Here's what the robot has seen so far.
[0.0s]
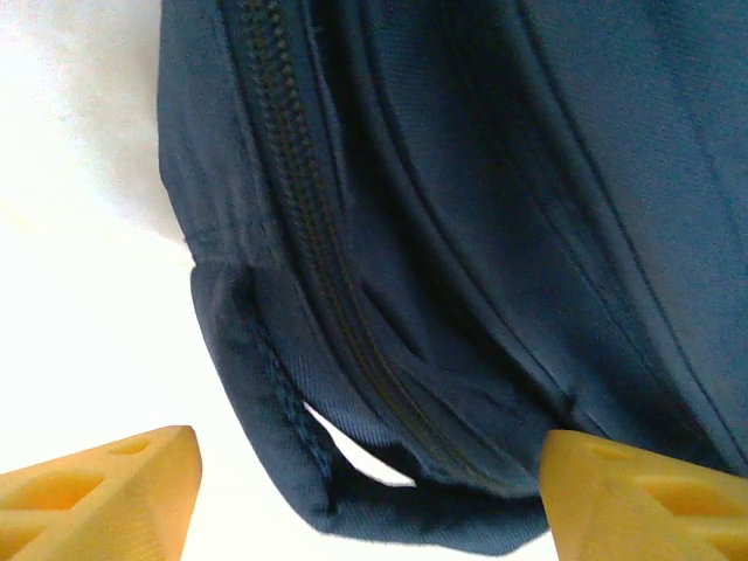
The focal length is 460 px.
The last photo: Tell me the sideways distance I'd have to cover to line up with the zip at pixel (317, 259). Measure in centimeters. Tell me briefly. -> Best guess: 0.9 centimetres to the left.
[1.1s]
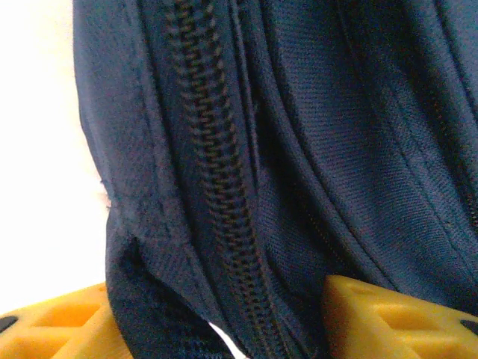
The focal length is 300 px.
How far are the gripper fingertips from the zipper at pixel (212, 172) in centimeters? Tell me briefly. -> approx 5.2 centimetres
